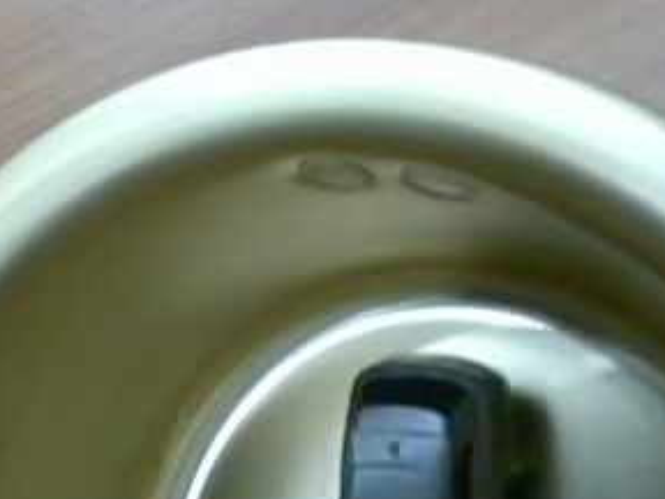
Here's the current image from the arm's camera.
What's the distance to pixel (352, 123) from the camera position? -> 0.103 m.
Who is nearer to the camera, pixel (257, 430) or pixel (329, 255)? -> Pixel (329, 255).
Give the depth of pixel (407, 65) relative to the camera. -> 0.098 m.
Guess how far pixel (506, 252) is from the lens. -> 0.140 m.
